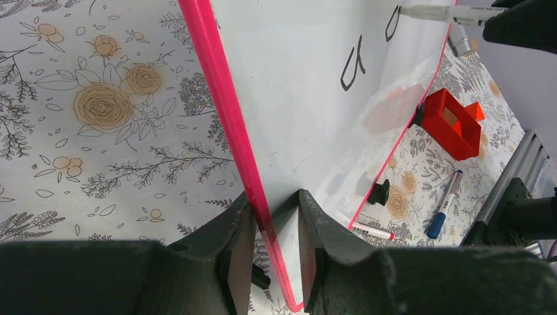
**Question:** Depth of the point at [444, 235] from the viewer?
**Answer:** Estimated at 0.377 m.

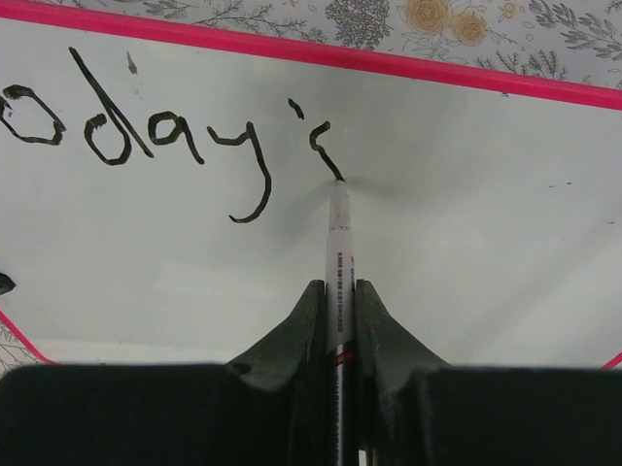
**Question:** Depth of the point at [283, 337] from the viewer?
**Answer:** Estimated at 0.093 m.

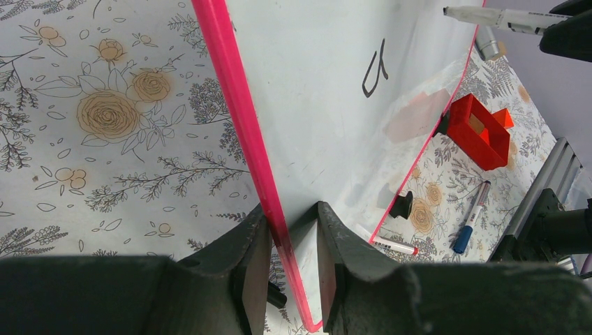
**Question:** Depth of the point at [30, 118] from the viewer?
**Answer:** Estimated at 0.195 m.

